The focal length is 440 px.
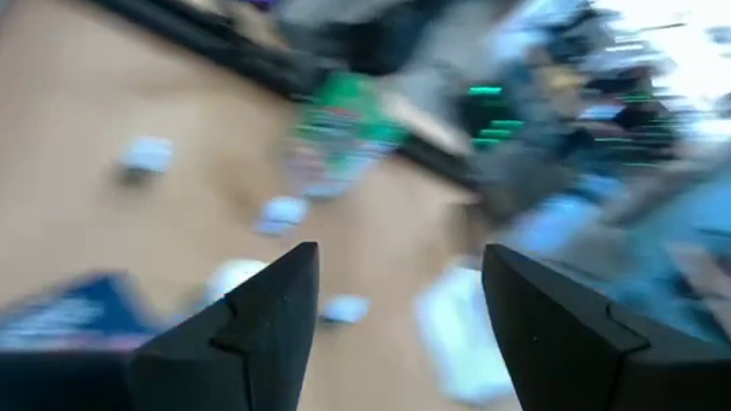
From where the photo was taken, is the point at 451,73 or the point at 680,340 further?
the point at 451,73

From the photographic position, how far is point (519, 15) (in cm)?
423.5

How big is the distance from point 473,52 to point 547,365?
4751 millimetres

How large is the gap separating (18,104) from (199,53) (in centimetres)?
21.6

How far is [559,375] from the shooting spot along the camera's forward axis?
0.245 ft

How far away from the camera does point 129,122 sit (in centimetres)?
37.9

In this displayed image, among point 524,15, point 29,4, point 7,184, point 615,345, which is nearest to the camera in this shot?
point 615,345

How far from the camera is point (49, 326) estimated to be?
0.14m

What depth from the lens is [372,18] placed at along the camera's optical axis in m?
0.52

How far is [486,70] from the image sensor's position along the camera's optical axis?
407.5 cm

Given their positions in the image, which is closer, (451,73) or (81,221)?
(81,221)

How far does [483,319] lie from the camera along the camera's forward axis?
0.44 metres

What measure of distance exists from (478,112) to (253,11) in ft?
11.47

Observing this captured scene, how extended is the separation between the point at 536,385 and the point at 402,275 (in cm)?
43.7

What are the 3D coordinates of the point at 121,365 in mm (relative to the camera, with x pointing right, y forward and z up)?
(-19, 35, -13)

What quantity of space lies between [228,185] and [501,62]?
409.3cm

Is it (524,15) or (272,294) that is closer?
(272,294)

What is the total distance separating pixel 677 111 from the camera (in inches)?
124.38

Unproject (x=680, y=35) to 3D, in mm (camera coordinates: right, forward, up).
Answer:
(2551, 3479, 1375)

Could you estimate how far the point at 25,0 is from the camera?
0.38m

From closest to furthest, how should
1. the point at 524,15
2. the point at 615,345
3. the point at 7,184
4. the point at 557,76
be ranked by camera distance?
1. the point at 615,345
2. the point at 7,184
3. the point at 557,76
4. the point at 524,15

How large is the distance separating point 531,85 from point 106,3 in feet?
12.35

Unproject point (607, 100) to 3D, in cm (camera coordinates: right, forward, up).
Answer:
(188.2, 337.6, 81.7)
